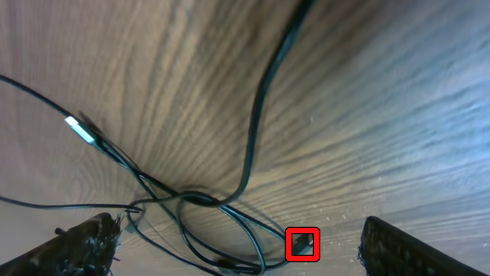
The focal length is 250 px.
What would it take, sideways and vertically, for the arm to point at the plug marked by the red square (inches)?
Right 2.0 inches and down 4.0 inches.
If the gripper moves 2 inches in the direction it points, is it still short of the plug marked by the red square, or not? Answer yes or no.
Yes.
